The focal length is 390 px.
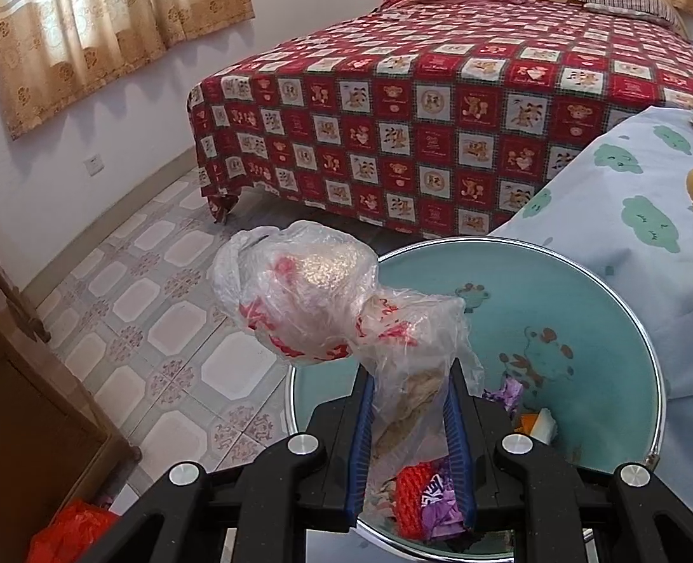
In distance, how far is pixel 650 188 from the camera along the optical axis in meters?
0.262

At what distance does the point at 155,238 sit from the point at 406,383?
1750 mm

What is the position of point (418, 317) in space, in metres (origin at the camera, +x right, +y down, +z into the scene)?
(0.020, 0.010, 0.109)

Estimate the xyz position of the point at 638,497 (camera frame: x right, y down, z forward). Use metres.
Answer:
(0.050, 0.040, 0.048)

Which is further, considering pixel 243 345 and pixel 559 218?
pixel 243 345

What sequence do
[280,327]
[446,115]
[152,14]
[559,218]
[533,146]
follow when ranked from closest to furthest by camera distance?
[280,327], [559,218], [533,146], [446,115], [152,14]

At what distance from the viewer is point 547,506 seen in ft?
0.175

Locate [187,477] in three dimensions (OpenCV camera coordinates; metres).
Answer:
(-0.033, 0.038, 0.067)

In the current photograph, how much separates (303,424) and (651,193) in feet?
1.077

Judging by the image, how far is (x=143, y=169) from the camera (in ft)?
6.088

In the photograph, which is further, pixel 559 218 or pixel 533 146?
pixel 533 146

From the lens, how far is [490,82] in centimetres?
63.1

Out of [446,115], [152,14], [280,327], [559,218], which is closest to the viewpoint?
[280,327]

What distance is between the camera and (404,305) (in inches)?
4.63

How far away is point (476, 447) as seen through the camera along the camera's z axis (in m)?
0.076

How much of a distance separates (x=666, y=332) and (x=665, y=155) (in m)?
0.246

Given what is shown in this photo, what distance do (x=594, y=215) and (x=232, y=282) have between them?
28.2 centimetres

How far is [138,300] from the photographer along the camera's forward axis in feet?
4.323

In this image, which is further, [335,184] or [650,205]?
[335,184]

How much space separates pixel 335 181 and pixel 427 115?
36.5cm

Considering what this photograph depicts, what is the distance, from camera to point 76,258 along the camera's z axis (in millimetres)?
1633

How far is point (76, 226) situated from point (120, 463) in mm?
1299

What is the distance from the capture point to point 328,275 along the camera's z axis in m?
0.134
